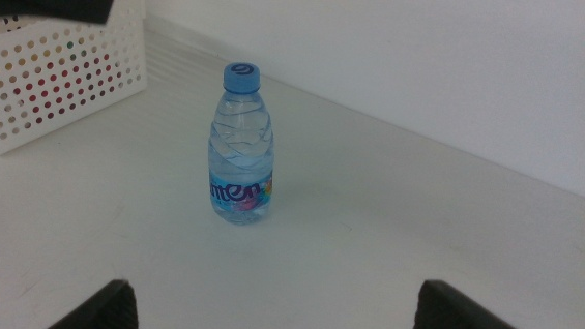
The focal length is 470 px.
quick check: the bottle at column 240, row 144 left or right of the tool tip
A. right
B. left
B
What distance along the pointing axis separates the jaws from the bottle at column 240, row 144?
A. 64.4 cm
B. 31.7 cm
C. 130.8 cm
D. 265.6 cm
B
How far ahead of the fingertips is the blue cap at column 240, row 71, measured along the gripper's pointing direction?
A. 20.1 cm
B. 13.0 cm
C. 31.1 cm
C
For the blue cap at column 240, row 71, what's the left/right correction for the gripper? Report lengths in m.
0.019 m left
